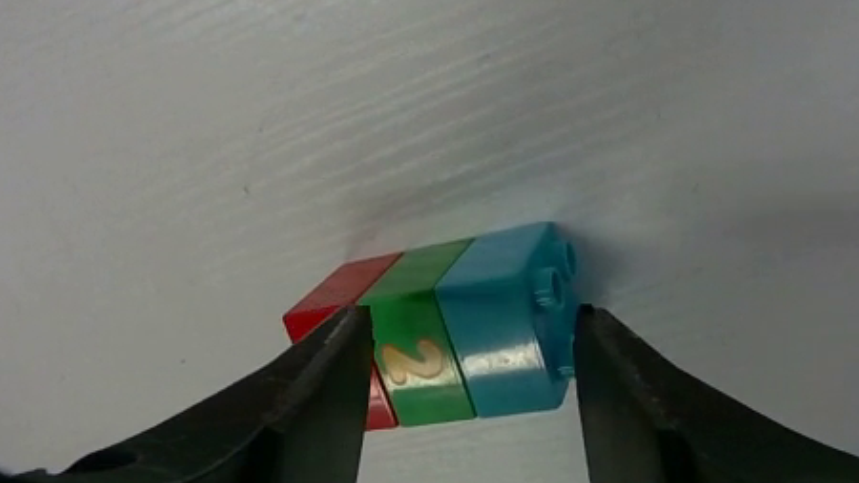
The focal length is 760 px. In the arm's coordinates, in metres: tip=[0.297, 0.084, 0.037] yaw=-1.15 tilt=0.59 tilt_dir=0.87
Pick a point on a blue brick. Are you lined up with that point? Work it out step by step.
Blue brick: pixel (508, 302)
Going straight down, the gripper lands at: (477, 314)
Gap right in the picture ~ 0.006 m
Gap up in the picture ~ 0.004 m
Picture right, in the arm's axes = (cos(yaw), sin(yaw)) = (cos(-1.15), sin(-1.15)) = (0.408, -0.913)
Picture up, in the arm's axes = (-sin(yaw), cos(yaw)) = (0.913, 0.408)
Move = gap right * picture right + gap up * picture up = 0.006 * (0.408, -0.913) + 0.004 * (0.913, 0.408) = (0.006, -0.004) m
Goal = tip + move = (0.297, 0.084) + (0.006, -0.004) = (0.303, 0.080) m
Length of the move = sqrt(0.006**2 + (-0.004)**2) = 0.007 m
Lined up (within 0.02 m)? 0.007 < 0.02, so yes
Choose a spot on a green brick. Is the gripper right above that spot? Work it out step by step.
Green brick: pixel (415, 356)
Going straight down, the gripper lands at: (477, 314)
Gap right in the picture ~ -0.014 m
Gap up in the picture ~ -0.011 m
Picture right, in the arm's axes = (cos(yaw), sin(yaw)) = (cos(-1.15), sin(-1.15)) = (0.408, -0.913)
Picture up, in the arm's axes = (-sin(yaw), cos(yaw)) = (0.913, 0.408)
Move = gap right * picture right + gap up * picture up = -0.014 * (0.408, -0.913) + (-0.011) * (0.913, 0.408) = (-0.016, 0.008) m
Goal = tip + move = (0.297, 0.084) + (-0.016, 0.008) = (0.281, 0.092) m
Length of the move = sqrt((-0.016)**2 + 0.008**2) = 0.018 m
Lined up (within 0.02 m)? 0.018 < 0.02, so yes
